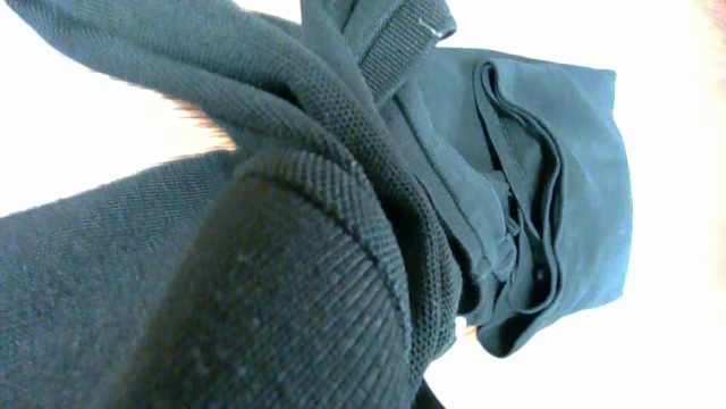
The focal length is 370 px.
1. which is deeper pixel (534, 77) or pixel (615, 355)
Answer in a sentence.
Of pixel (534, 77) and pixel (615, 355), the one sitting further away is pixel (615, 355).
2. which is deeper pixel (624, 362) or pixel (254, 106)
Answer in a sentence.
Of pixel (624, 362) and pixel (254, 106), the one sitting further away is pixel (624, 362).
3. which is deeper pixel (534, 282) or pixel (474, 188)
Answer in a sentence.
Of pixel (534, 282) and pixel (474, 188), the one sitting further away is pixel (534, 282).
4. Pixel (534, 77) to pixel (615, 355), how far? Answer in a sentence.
Going straight from pixel (534, 77) to pixel (615, 355) covers 287 millimeters.
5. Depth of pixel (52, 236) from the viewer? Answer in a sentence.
The z-distance from the camera to pixel (52, 236) is 148 millimeters.
